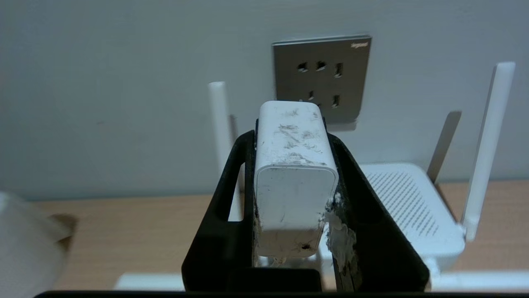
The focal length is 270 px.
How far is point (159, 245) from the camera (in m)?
0.32
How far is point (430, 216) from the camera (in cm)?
27.4
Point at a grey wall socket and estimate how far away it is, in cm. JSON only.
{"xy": [322, 78], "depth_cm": 24.4}
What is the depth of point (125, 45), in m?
0.24
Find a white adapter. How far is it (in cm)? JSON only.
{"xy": [293, 174], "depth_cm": 8.8}
